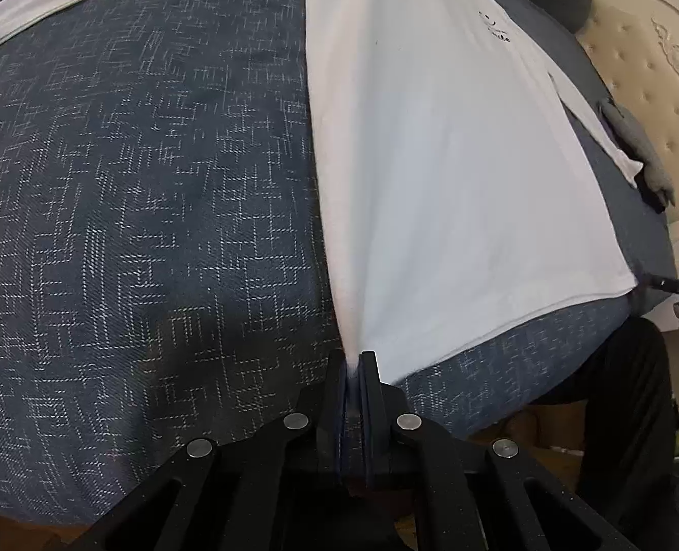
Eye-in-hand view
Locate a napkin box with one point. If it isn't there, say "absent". absent
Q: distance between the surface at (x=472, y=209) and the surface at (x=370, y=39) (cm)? 14.9 cm.
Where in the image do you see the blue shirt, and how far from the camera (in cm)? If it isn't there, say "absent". absent
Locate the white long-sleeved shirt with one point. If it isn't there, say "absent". (x=451, y=158)
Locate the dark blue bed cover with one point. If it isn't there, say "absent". (x=120, y=209)
